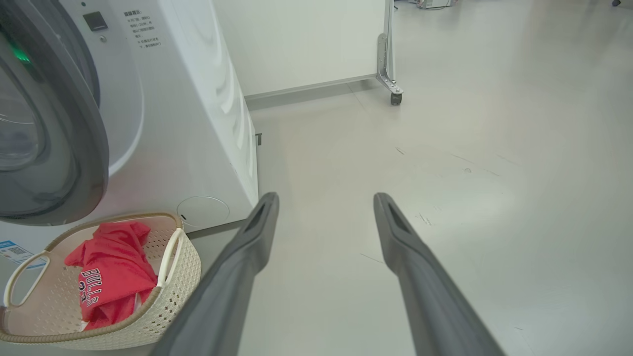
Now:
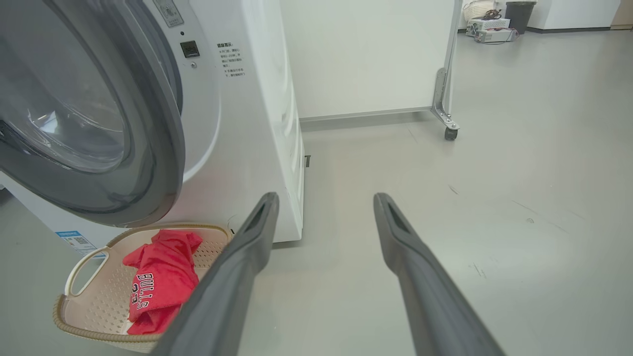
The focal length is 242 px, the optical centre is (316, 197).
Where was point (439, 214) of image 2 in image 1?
[388, 176]
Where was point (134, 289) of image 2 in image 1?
[81, 287]
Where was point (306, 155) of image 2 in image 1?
[257, 133]
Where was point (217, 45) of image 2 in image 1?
[124, 14]
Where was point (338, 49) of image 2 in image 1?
[276, 18]
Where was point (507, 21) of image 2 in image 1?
out of view
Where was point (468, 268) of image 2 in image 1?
[415, 221]
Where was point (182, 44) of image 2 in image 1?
[85, 16]
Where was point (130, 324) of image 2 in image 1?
[85, 324]
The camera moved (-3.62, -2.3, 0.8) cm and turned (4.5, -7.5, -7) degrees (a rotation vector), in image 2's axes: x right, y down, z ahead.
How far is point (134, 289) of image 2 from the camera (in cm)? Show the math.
Match in image 1: (81, 287)
Lens distortion: too large to triangulate
Estimated depth ≈ 39.3 cm
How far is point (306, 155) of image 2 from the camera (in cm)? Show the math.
Match in image 1: (257, 133)
Lens distortion: small
Corrected for the turn = (257, 133) rotated by (-4.5, 7.5, 7) degrees = (297, 150)
Shift in x = 297 - 306 = -9 px, too small to triangulate
Estimated depth ≈ 95.4 cm
